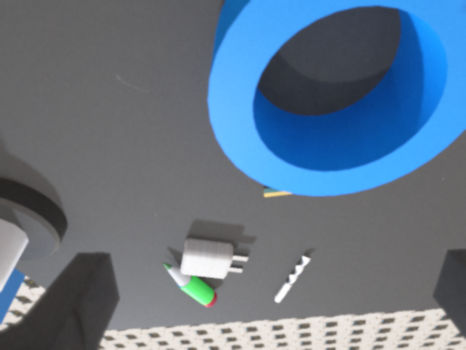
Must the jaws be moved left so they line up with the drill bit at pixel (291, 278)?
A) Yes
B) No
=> B
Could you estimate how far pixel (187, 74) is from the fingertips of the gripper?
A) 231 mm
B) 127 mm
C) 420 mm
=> B
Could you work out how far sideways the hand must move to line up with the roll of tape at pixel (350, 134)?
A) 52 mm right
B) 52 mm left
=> A
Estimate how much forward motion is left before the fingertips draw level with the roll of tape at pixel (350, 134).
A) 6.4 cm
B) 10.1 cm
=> B
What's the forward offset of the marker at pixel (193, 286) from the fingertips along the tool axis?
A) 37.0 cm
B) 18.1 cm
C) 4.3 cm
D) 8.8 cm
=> B
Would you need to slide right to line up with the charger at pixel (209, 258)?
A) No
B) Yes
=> A
